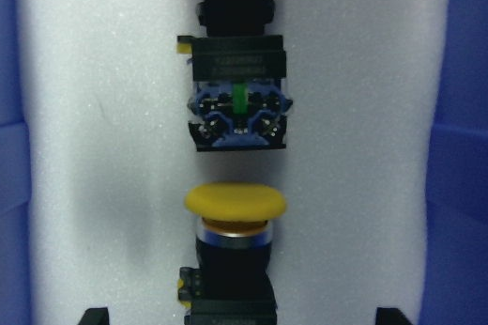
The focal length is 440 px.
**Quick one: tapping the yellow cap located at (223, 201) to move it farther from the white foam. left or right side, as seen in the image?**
Left.

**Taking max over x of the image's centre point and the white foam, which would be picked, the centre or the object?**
The centre.

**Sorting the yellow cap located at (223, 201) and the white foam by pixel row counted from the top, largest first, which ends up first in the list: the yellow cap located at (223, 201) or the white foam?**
The yellow cap.

